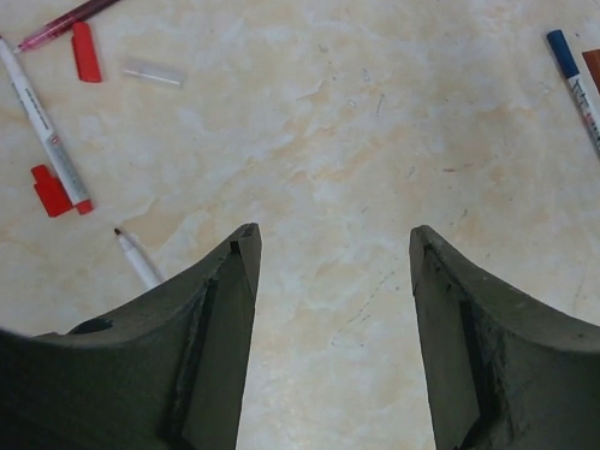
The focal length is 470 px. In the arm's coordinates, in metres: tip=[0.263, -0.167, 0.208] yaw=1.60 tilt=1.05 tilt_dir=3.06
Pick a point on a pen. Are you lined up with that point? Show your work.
Pen: pixel (557, 39)
Going straight down, the gripper lands at: (290, 249)
Offset right in the image ≈ 0.219 m
Offset up in the image ≈ 0.173 m
Image right, in the arm's axes = (cos(yaw), sin(yaw)) = (cos(1.60), sin(1.60)) = (-0.029, 1.000)
Image up, in the arm's axes = (-sin(yaw), cos(yaw)) = (-1.000, -0.029)
Move = offset right × image right + offset up × image up = 0.219 × (-0.029, 1.000) + 0.173 × (-1.000, -0.029) = (-0.179, 0.214) m
Target = tip + move = (0.263, -0.167) + (-0.179, 0.214) = (0.084, 0.047) m
Distance to move = √((-0.179)² + 0.214²) = 0.279 m
Lined up (within 0.02 m)? 0.279 ≥ 0.02, so no
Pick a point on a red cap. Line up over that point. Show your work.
Red cap: pixel (89, 71)
Going straight down, the gripper lands at: (290, 249)
Offset right in the image ≈ -0.139 m
Offset up in the image ≈ 0.118 m
Image right, in the arm's axes = (cos(yaw), sin(yaw)) = (cos(1.60), sin(1.60)) = (-0.029, 1.000)
Image up, in the arm's axes = (-sin(yaw), cos(yaw)) = (-1.000, -0.029)
Move = offset right × image right + offset up × image up = -0.139 × (-0.029, 1.000) + 0.118 × (-1.000, -0.029) = (-0.114, -0.142) m
Target = tip + move = (0.263, -0.167) + (-0.114, -0.142) = (0.149, -0.309) m
Distance to move = √((-0.114)² + (-0.142)²) = 0.182 m
Lined up before moving (within 0.02 m)? 0.182 ≥ 0.02, so no
